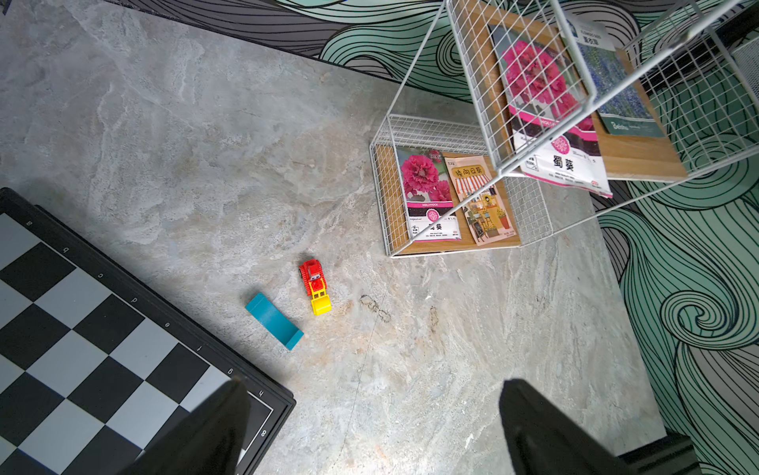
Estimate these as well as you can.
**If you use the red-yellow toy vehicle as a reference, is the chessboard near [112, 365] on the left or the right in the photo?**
left

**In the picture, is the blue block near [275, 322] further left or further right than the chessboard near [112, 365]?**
right

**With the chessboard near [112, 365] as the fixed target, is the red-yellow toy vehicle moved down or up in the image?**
down

